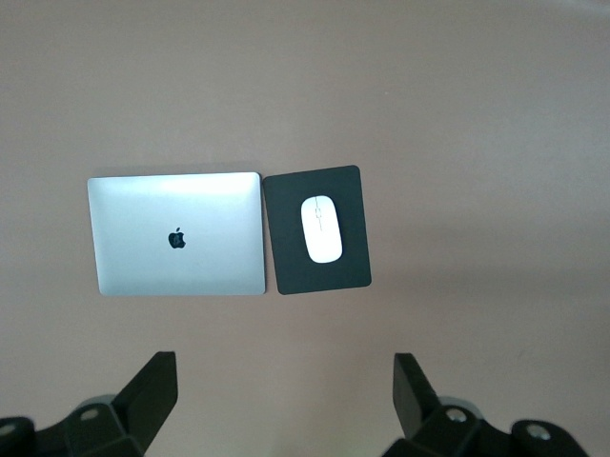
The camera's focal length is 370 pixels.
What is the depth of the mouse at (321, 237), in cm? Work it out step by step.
True span ≈ 11.2 cm
Opposite edges: (315, 196), (326, 261)
Span in the image = √((326 - 315)² + (261 - 196)²) = 66 px
Distance = focal length · true span / span in the image = 370 · 11.2 / 66 = 62.8 cm
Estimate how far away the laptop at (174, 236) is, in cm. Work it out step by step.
True span ≈ 30.5 cm
Opposite edges: (93, 239), (262, 233)
Span in the image = √((262 - 93)² + (239 - 233)²) = 169 px
Distance = focal length · true span / span in the image = 370 · 30.5 / 169 = 66.8 cm
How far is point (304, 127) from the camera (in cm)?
61.2
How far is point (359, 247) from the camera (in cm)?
63.3
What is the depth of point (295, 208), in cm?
63.0
